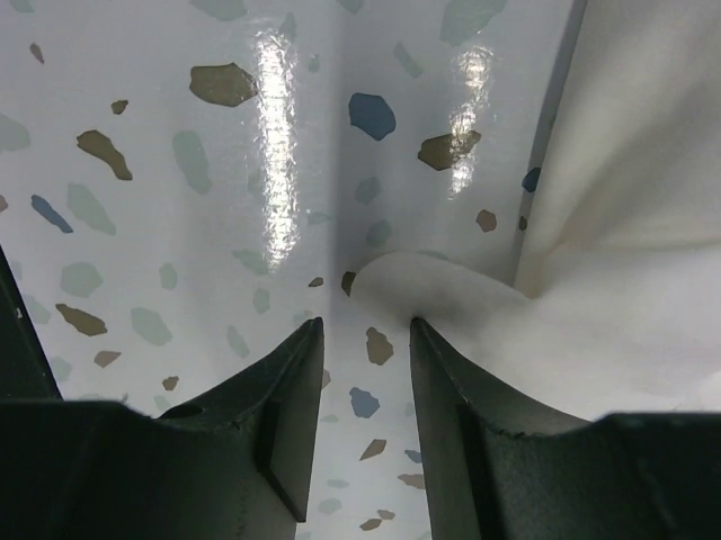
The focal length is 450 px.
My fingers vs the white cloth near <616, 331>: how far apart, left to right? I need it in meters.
Right by 0.069 metres
